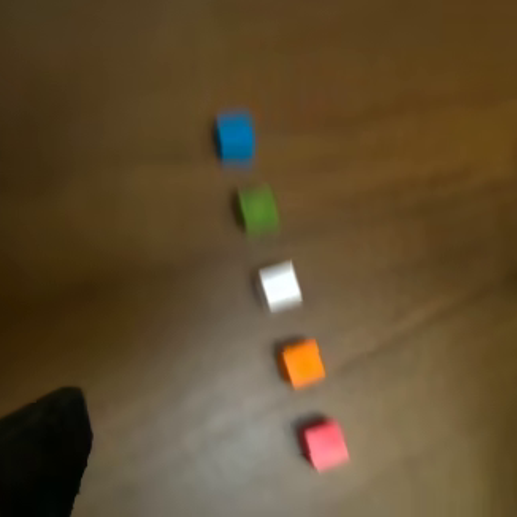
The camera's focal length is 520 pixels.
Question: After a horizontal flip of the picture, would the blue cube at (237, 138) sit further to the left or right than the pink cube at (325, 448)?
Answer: right

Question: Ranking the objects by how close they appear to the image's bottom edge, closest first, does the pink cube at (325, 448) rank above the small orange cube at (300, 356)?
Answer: yes

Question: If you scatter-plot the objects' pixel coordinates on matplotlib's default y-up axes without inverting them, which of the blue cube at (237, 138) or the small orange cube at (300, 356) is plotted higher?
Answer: the small orange cube

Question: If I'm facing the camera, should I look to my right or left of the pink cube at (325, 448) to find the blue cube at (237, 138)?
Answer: right

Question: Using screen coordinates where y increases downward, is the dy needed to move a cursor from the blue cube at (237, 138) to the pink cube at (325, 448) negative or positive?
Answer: positive

